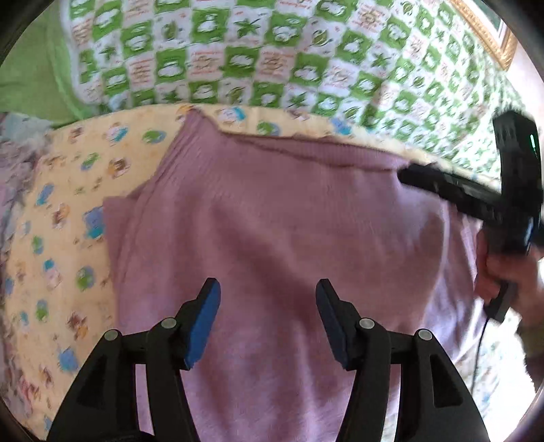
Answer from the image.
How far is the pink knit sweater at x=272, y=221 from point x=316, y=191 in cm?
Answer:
5.5 centimeters
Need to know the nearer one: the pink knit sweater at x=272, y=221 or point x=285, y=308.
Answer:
point x=285, y=308
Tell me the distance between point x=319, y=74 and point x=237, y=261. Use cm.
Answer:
20.4 centimeters
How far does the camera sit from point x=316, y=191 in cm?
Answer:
19.3 centimeters
